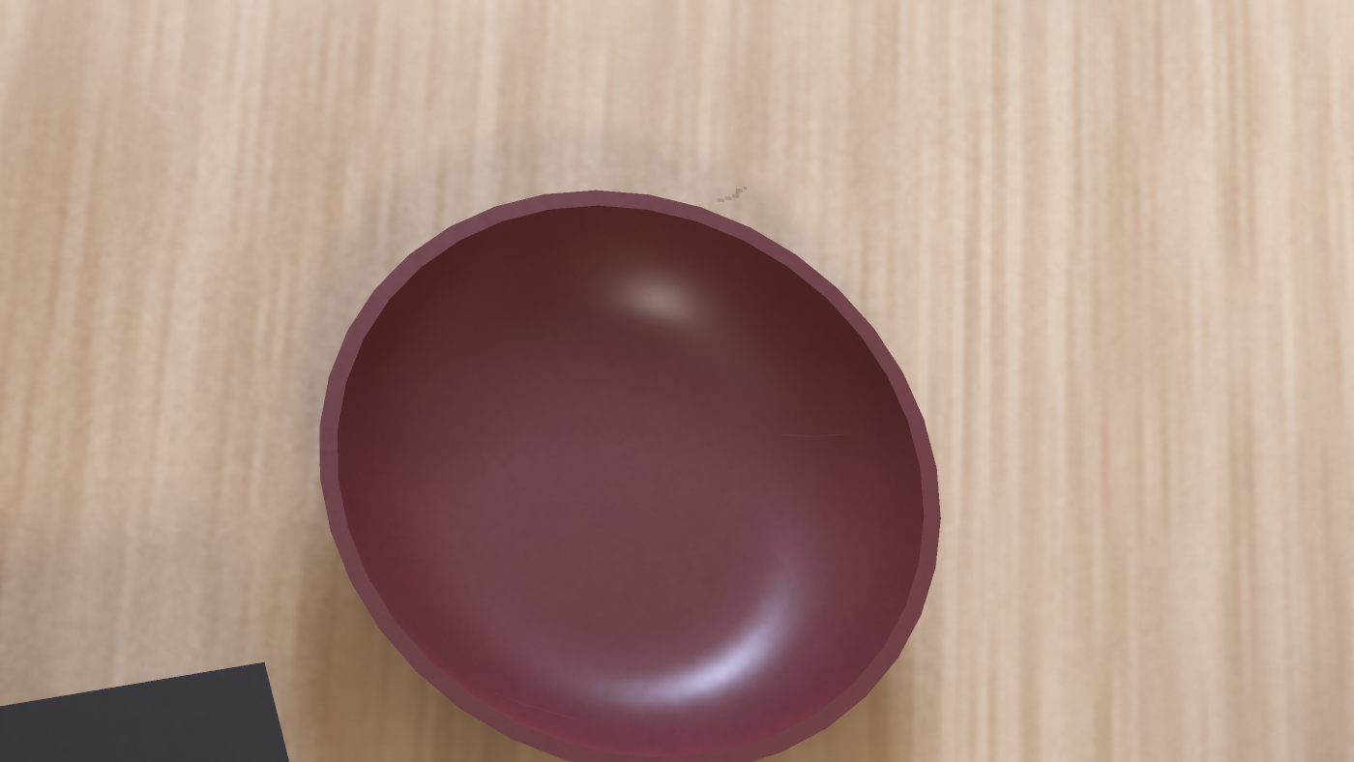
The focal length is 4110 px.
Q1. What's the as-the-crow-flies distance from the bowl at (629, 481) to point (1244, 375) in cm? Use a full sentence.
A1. In the real scene, the bowl at (629, 481) and point (1244, 375) are separated by 12.3 cm, point to point.

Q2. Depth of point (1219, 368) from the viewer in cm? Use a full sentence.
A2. Relative to the camera, point (1219, 368) sits at a depth of 75.2 cm.

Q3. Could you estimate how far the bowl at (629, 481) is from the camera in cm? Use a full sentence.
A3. The bowl at (629, 481) lies at roughly 70.7 cm from the camera.

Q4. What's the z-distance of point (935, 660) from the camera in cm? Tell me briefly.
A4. Measured from the camera, point (935, 660) is 71.1 cm away.

